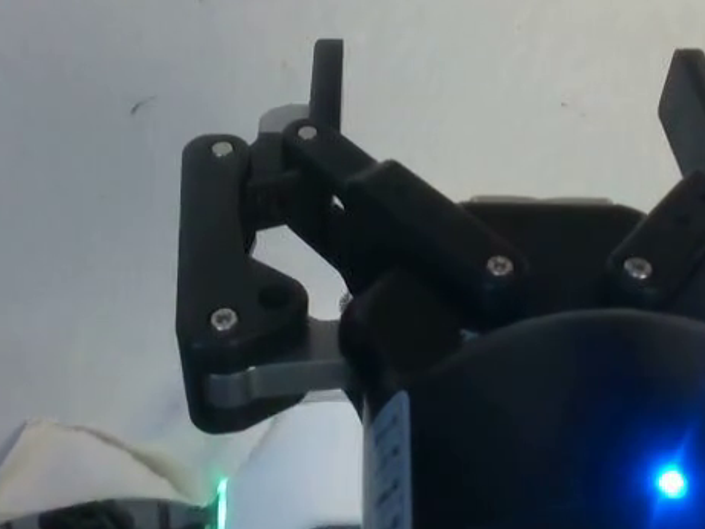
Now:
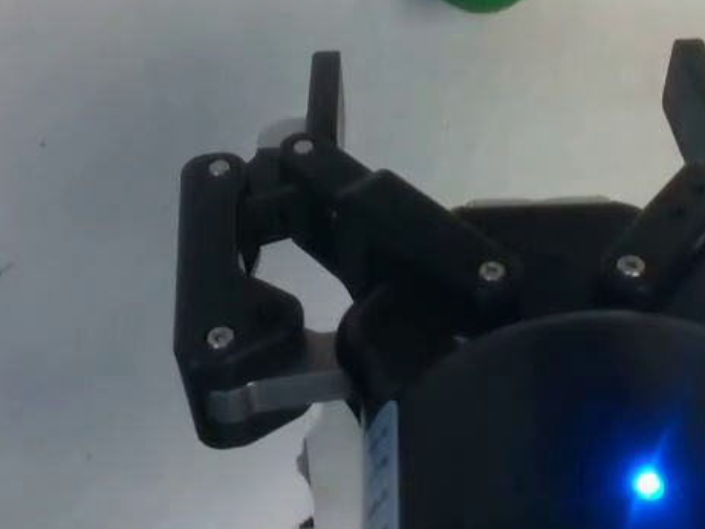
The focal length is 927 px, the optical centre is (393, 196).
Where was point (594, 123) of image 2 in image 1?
[634, 39]
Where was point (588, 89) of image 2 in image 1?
[634, 10]
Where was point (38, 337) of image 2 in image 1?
[156, 163]
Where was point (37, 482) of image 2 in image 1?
[122, 294]
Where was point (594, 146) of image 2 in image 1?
[630, 58]
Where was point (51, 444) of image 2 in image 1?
[142, 260]
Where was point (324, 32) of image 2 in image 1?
out of view
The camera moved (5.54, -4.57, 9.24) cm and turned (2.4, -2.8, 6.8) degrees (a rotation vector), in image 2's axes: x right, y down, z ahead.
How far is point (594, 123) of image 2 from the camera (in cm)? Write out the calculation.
Same point in image 1: (634, 39)
Lens distortion: small
With the camera's turn undone = (634, 39) rotated by (-2.4, 2.8, -6.8) degrees = (663, 47)
Shift in y = 47 - 123 = -76 px
Pixels from centre = 47 - 196 = -149 px
Depth = (focal length * move down - pixels from centre * move ahead) / shift = (927 * (-4.57) - (-149) * 9.24) / (-76) = (-4236.39 - (-1376.76)) / (-76) = -2859.63 / (-76) = 37.6 cm
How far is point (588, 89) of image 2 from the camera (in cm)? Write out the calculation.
Same point in image 1: (634, 10)
Lens distortion: small
With the camera's turn undone = (634, 10) rotated by (-2.4, 2.8, -6.8) degrees = (659, 18)
Shift in x = 659 - 588 = 71 px
Pixels from centre = 659 - 393 = 266 px
Depth = (focal length * move right - pixels from centre * move ahead) / shift = (927 * 5.54 - 266 * 9.24) / 71 = (5135.58 - 2457.84) / 71 = 2677.74 / 71 = 37.7 cm
